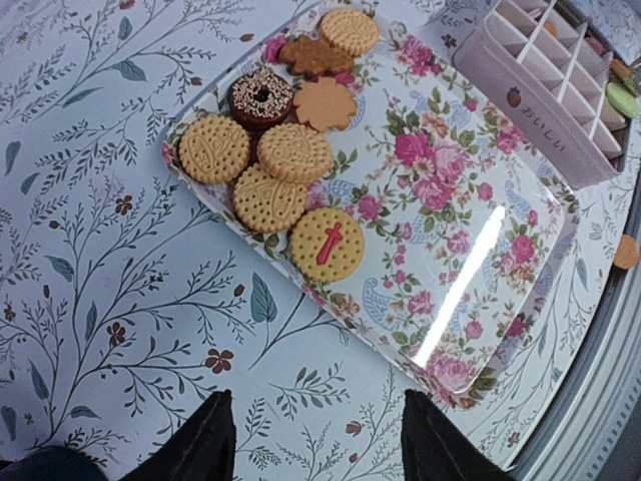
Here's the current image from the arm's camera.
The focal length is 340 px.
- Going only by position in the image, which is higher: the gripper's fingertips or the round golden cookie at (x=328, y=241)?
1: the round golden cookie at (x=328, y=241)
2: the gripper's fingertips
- 1
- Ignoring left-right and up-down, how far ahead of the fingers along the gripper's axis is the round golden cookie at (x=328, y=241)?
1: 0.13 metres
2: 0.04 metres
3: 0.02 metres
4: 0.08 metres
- 1
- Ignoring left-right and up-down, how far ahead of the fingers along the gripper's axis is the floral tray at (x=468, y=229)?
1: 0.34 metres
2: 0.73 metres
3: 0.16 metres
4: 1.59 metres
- 3
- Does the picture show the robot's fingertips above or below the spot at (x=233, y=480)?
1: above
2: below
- 1
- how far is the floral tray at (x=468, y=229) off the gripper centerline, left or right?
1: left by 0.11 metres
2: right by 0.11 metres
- 2
